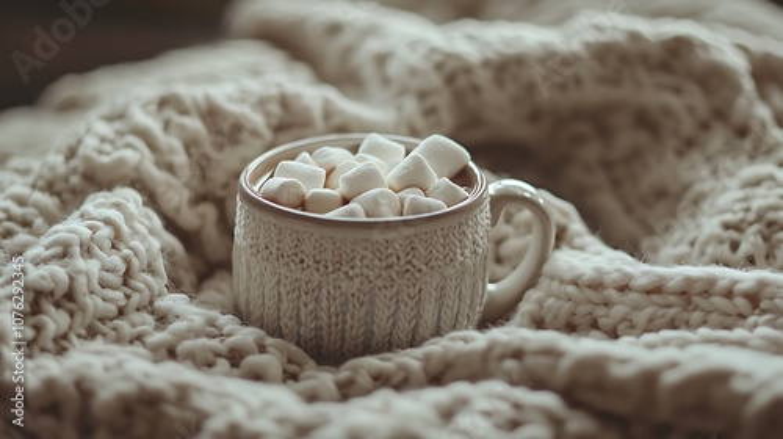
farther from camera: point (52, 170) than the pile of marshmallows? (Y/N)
Y
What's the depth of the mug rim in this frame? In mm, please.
about 467 millimeters
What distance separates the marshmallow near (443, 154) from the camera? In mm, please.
about 513 millimeters
